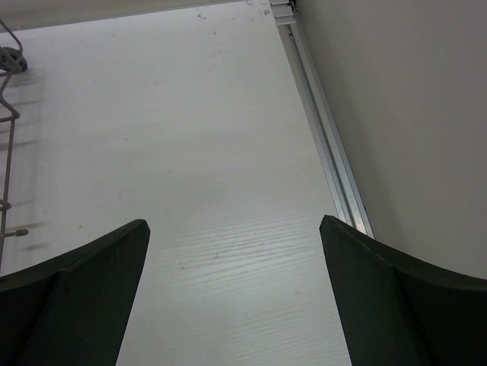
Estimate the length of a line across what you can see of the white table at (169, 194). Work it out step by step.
Real size: about 35.5 cm
Edges: (12, 209), (325, 180)
Apparent size = sqrt((325 - 12)^2 + (209 - 180)^2) = 314 px
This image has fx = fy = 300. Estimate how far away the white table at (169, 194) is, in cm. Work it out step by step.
Depth = focal length * real size / apparent size = 300 * 35.5 / 314 = 33.9 cm
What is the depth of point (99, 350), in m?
0.098
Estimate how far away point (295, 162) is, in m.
0.359
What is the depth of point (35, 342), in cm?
6.9
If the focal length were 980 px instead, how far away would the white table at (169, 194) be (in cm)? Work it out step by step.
Depth = focal length * real size / apparent size = 980 * 35.5 / 314 = 110.8 cm
